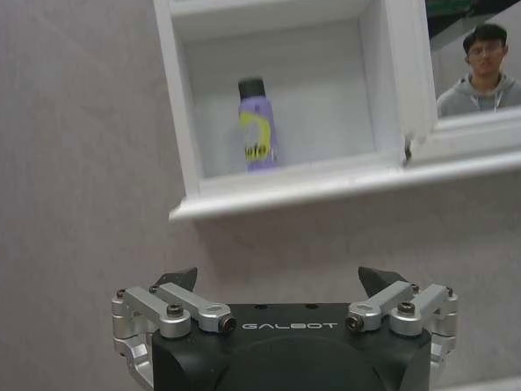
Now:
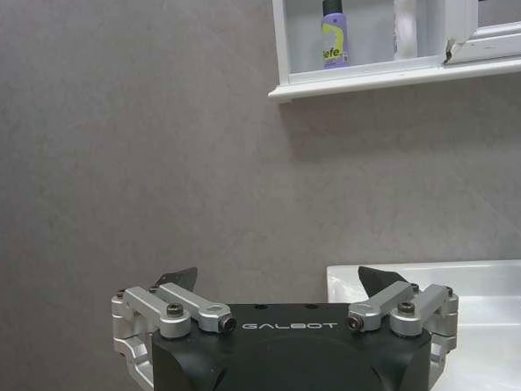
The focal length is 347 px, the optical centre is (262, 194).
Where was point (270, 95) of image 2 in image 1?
[172, 216]
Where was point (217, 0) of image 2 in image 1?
[94, 74]
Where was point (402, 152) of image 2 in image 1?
[355, 262]
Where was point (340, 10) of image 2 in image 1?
[262, 94]
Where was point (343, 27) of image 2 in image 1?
[268, 117]
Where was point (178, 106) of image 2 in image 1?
[45, 218]
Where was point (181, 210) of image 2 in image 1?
[57, 365]
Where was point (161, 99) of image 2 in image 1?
[17, 209]
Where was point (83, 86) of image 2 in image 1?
out of view
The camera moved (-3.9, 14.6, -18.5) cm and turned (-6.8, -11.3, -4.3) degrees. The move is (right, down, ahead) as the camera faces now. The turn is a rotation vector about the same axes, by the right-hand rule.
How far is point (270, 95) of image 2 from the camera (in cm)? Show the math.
Same point in image 1: (172, 216)
Lens distortion: small
Corrected for the turn = (172, 216) rotated by (6.8, 11.3, 4.3) degrees = (243, 171)
Parallax in y = 171 - 95 = 76 px
Pixels from centre = 171 - 194 = -23 px
Depth = (focal length * move down - pixels from centre * move ahead) / parallax = (347 * 14.6 - (-23) * (-18.5)) / 76 = (5066.2 - 425.5) / 76 = 4640.7 / 76 = 61.1 cm
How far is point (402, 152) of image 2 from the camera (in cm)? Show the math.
Same point in image 1: (355, 262)
Lens distortion: small
Corrected for the turn = (355, 262) rotated by (6.8, 11.3, 4.3) degrees = (427, 233)
Parallax in y = 233 - 152 = 81 px
Pixels from centre = 233 - 194 = 39 px
Depth = (focal length * move down - pixels from centre * move ahead) / parallax = (347 * 14.6 - 39 * (-18.5)) / 81 = (5066.2 - (-721.5)) / 81 = 5787.7 / 81 = 71.5 cm
